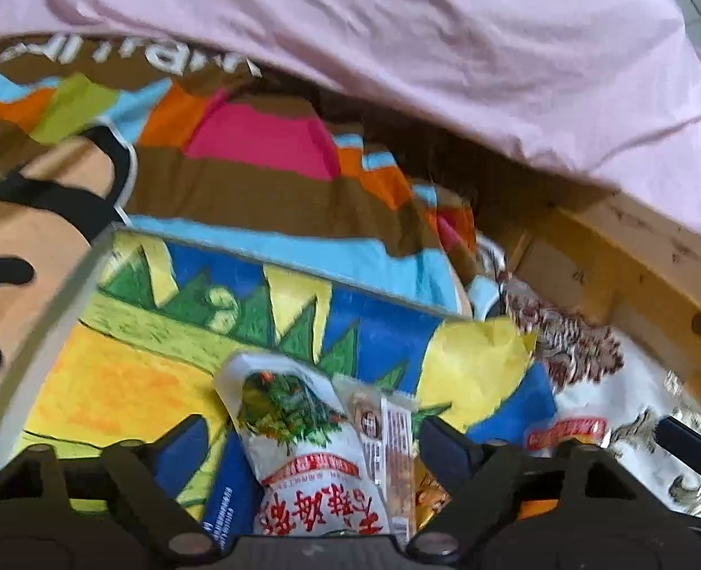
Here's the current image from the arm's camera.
<question>How far away from the viewer does the spot at 598,371 sit in centimetres?</question>
<answer>approximately 34.7 centimetres</answer>
<question>the spot at 284,287 vs the spot at 408,207, which is further away</question>
<answer>the spot at 408,207</answer>
<question>If I'm looking through this camera, how far away is the spot at 307,120 in centimetres?</question>
<answer>approximately 42.4 centimetres</answer>
<question>How far off is the spot at 455,253 from whoever took this picture in centimetres?</question>
<answer>approximately 45.9 centimetres</answer>
<question>Estimate the distance from the camera to the spot at 474,98. Use centimetres.</question>
<answer>approximately 46.7 centimetres</answer>
<question>Range to the spot at 503,279 in centimetres?</question>
<answer>approximately 46.2 centimetres</answer>
